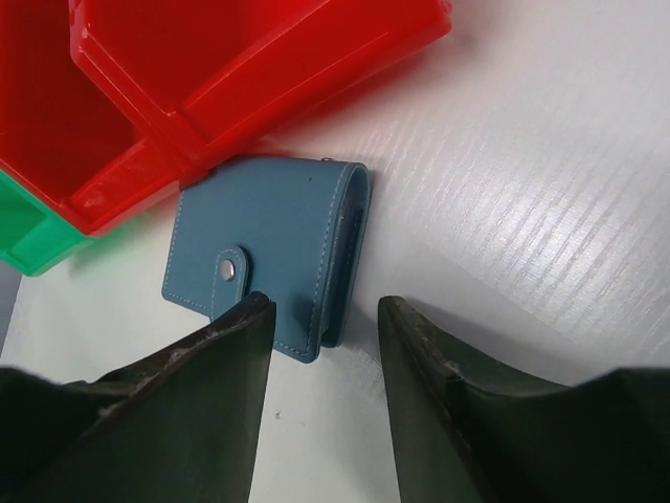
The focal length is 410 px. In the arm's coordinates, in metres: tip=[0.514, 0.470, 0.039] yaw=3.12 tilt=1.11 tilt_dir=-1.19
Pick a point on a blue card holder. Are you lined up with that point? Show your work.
Blue card holder: pixel (273, 225)
Where the gripper would land if lowered vertically: (328, 299)
Gap right in the image ≈ -0.027 m
Gap up in the image ≈ 0.029 m
Image right, in the arm's axes = (cos(yaw), sin(yaw)) = (cos(3.12), sin(3.12)) = (-1.000, 0.022)
Image up, in the arm's axes = (-sin(yaw), cos(yaw)) = (-0.022, -1.000)
Move = gap right × image right + gap up × image up = -0.027 × (-1.000, 0.022) + 0.029 × (-0.022, -1.000) = (0.026, -0.030) m
Goal = tip + move = (0.514, 0.470) + (0.026, -0.030) = (0.540, 0.440) m
Length of the move = √(0.026² + (-0.030)²) = 0.040 m
Lined up (within 0.02 m)? 0.040 ≥ 0.02, so no
